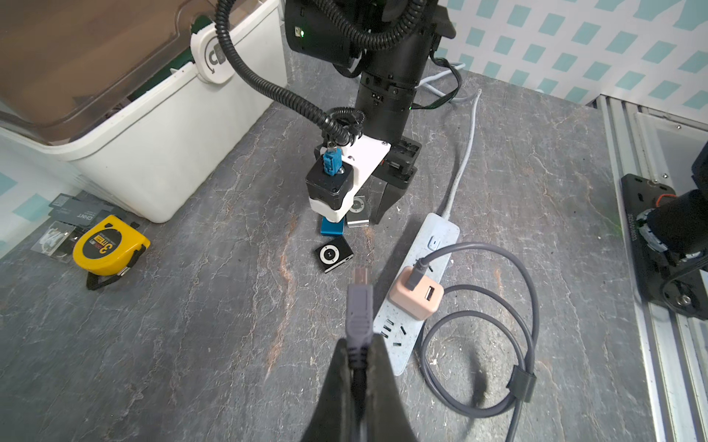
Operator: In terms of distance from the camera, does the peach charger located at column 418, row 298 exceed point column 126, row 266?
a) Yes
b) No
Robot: b
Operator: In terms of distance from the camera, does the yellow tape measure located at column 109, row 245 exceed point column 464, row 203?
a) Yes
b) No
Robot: b
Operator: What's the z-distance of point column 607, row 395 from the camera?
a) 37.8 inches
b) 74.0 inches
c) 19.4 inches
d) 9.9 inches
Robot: d
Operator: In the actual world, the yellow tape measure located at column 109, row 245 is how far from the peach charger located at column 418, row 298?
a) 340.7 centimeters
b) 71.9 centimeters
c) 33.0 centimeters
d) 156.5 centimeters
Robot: c
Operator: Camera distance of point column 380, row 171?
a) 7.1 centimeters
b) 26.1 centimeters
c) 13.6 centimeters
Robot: b
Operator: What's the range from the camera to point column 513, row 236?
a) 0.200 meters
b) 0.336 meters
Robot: b
